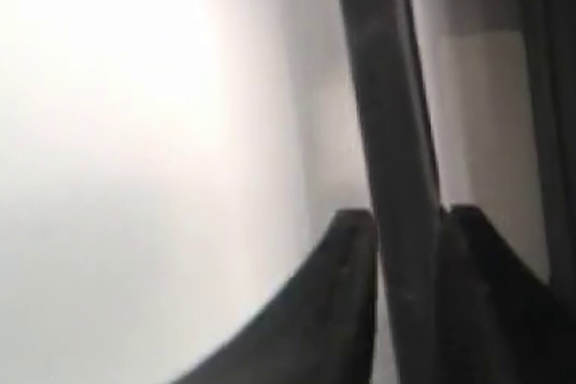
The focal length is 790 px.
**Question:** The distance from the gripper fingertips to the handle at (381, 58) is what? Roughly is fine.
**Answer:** The distance separating the handle at (381, 58) from the fingertips is 0.04 meters.

